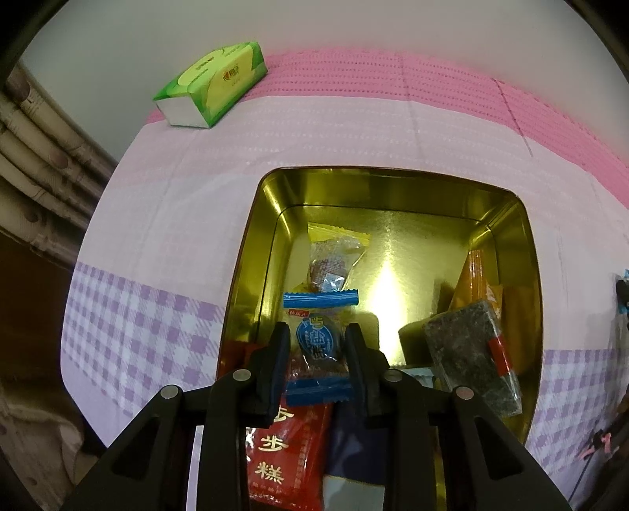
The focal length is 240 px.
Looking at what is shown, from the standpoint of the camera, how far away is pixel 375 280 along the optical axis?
0.524 ft

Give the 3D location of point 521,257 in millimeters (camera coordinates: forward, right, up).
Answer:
(116, 134, 5)

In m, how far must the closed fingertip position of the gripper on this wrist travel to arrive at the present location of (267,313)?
0.04

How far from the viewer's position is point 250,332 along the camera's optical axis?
14.2 cm

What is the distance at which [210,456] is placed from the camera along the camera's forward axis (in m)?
0.04

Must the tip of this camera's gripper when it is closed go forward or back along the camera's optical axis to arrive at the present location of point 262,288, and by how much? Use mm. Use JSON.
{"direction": "forward", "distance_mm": 25}

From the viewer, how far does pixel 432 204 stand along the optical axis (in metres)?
0.15

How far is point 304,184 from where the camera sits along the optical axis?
153 millimetres

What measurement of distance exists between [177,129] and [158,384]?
12.26 inches

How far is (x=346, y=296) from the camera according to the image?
13.1 cm

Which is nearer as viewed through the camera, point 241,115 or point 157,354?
point 157,354

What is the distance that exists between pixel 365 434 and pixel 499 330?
0.09 m

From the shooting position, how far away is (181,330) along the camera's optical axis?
16.5cm

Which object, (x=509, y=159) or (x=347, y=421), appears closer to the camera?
(x=347, y=421)

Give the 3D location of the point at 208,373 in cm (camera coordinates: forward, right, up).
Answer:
(15.3, -7.9, -7.9)

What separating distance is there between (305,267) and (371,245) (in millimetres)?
49

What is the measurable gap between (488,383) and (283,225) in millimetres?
164

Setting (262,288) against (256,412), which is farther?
(262,288)

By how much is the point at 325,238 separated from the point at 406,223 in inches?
2.50

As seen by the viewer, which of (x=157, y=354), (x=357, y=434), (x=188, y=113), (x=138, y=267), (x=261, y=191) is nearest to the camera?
(x=357, y=434)

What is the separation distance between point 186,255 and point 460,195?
0.22 m

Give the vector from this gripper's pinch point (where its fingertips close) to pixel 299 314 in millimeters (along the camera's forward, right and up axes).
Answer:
(3, -9, 8)

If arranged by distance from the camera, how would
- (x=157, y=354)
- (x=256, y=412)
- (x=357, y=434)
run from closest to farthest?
(x=256, y=412), (x=357, y=434), (x=157, y=354)

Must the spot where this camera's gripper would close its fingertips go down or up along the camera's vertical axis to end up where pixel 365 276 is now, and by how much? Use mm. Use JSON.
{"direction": "up", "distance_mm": 27}

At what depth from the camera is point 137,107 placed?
1.284 feet

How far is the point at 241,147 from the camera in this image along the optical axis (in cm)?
21.9

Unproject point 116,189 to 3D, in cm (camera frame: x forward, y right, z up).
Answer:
(24.6, -28.6, 10.9)
